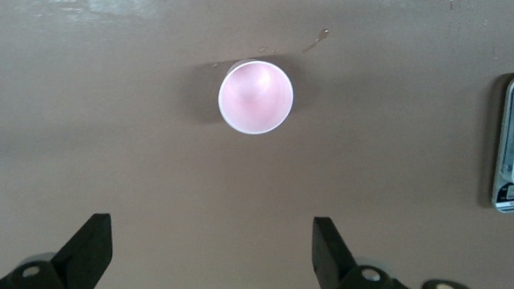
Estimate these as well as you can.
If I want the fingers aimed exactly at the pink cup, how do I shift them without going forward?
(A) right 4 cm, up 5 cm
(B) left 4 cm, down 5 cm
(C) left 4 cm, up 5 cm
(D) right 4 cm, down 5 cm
(A) right 4 cm, up 5 cm

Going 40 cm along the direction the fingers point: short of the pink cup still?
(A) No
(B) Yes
(A) No

